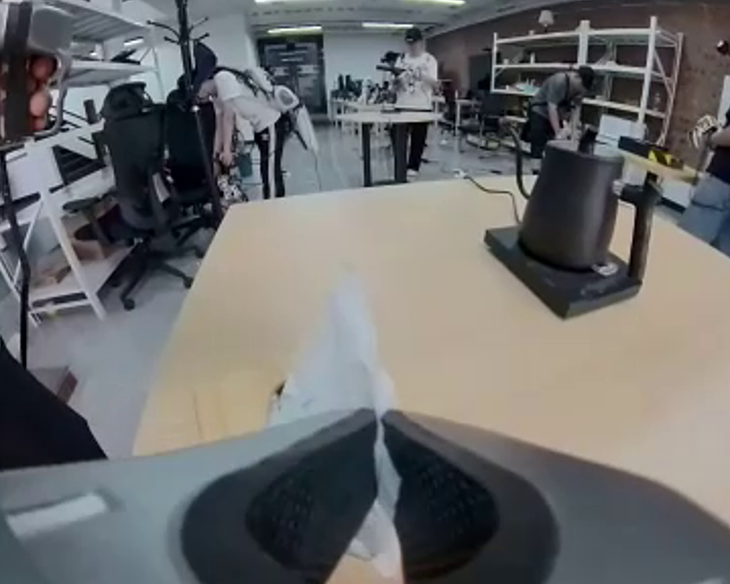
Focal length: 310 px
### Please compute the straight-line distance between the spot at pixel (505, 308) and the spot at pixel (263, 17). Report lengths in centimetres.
662.6

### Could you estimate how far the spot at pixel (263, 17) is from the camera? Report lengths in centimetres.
419.2

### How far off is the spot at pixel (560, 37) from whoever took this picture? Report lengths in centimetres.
275.8

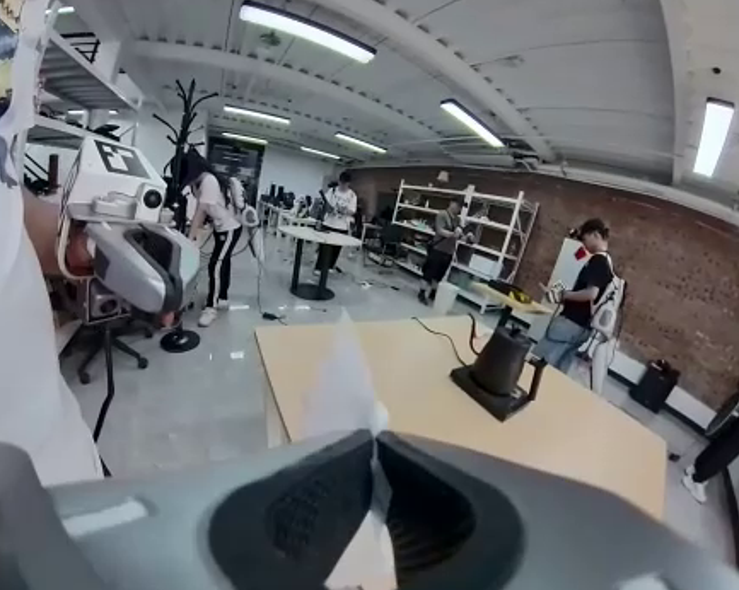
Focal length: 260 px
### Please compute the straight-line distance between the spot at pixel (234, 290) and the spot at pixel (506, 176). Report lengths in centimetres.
471.6

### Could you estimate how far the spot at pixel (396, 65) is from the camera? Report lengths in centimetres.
236.4

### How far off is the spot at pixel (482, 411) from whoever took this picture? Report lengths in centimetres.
55.6

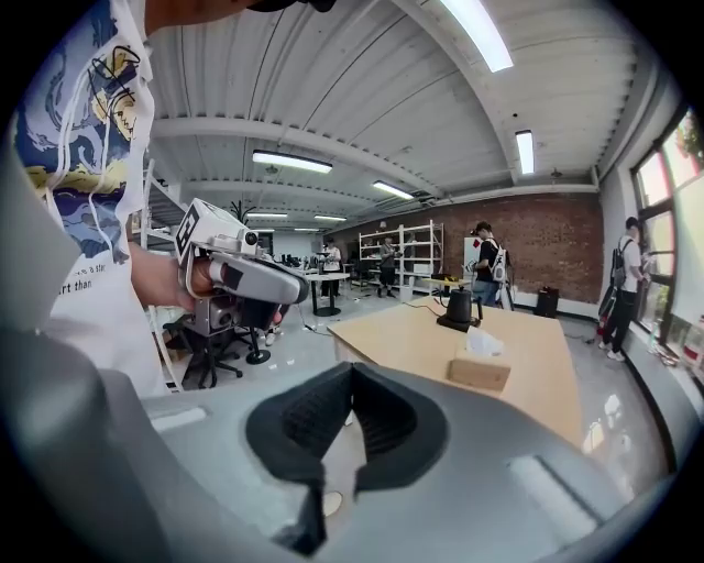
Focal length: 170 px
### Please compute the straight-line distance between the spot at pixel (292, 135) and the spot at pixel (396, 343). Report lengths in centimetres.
257.7

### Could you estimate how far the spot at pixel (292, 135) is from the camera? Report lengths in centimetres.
167.9

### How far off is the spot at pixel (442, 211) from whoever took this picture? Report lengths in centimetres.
407.2

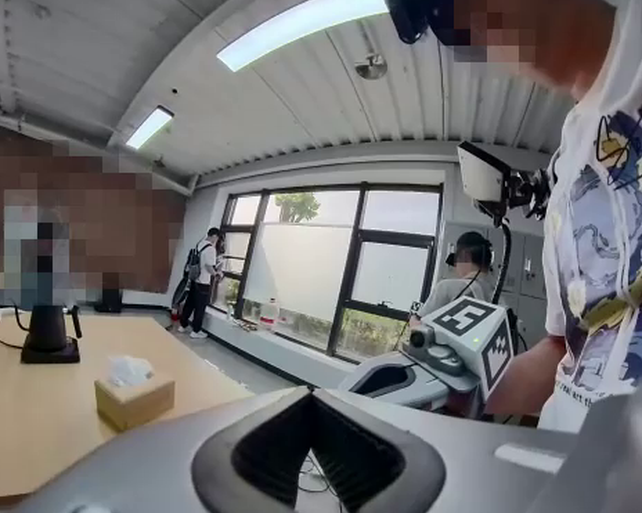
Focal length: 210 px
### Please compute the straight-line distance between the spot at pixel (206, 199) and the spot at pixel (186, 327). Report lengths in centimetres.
237.2

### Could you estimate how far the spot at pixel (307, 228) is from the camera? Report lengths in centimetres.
288.6

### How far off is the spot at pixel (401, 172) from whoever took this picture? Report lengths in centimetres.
220.5

